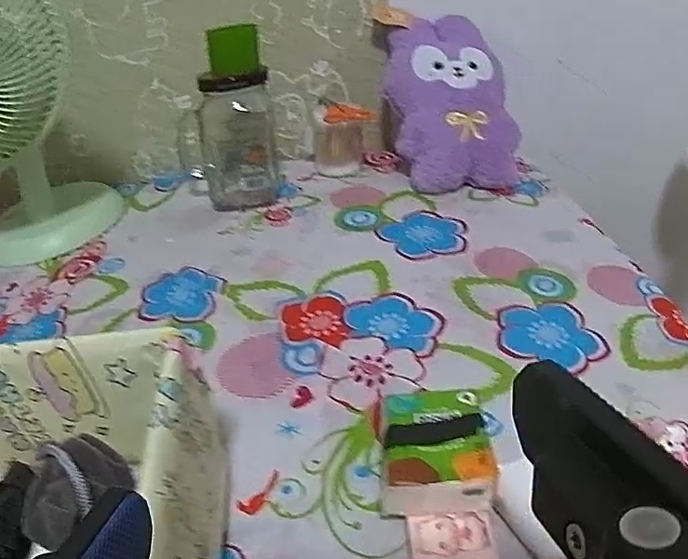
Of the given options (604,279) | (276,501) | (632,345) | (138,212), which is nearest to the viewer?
(276,501)

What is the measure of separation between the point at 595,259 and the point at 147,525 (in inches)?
17.82

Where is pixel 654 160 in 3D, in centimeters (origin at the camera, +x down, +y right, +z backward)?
(-19.2, 46.9, -77.3)

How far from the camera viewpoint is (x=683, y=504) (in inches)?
2.17

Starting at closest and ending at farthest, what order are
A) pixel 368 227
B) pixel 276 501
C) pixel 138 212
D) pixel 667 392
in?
pixel 276 501 < pixel 667 392 < pixel 368 227 < pixel 138 212

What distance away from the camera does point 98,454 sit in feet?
0.691

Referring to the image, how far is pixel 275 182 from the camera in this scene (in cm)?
58.6

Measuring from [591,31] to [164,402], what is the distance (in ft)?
2.343

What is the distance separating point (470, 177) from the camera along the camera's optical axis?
1.947 feet

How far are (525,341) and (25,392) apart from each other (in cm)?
31.1

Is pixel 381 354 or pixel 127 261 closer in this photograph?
pixel 381 354

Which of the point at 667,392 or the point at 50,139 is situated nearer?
the point at 667,392

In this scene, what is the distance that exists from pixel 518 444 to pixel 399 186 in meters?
0.369

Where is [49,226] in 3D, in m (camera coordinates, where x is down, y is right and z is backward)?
(-0.061, -0.312, -0.550)

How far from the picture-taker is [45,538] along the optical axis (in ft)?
0.589

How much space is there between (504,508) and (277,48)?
0.569 m

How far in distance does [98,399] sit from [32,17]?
34.6 cm

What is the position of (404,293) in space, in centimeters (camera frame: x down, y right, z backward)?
(1.1, 4.6, -43.5)

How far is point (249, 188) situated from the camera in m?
0.572

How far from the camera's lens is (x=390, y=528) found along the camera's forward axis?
261 mm

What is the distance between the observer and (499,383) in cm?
34.4

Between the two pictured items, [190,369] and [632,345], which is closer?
[190,369]

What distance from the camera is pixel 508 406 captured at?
325 mm
